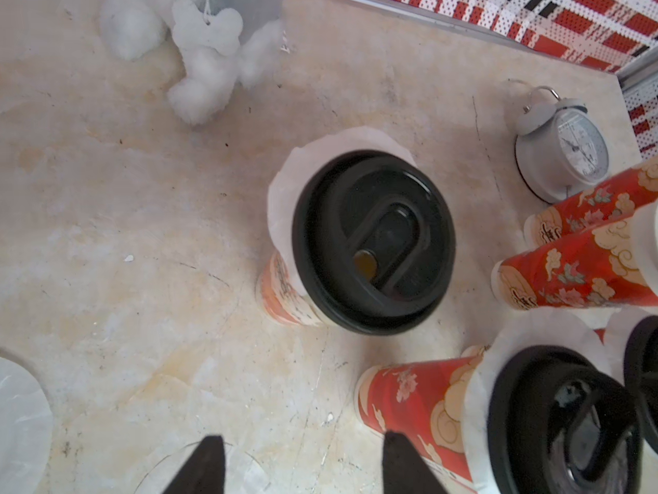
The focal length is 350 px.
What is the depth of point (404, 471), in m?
0.079
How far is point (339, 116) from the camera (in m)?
0.409
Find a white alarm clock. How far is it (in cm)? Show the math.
Pixel: (562, 150)
Opposite edges: (516, 159), (594, 123)
Apparent span = sqrt((594 - 516)^2 + (159 - 123)^2) = 86 px
True span: about 11.2 cm
Distance = focal length * true span / apparent span = 350 * 11.2 / 86 = 45.6 cm
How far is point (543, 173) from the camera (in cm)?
46.7
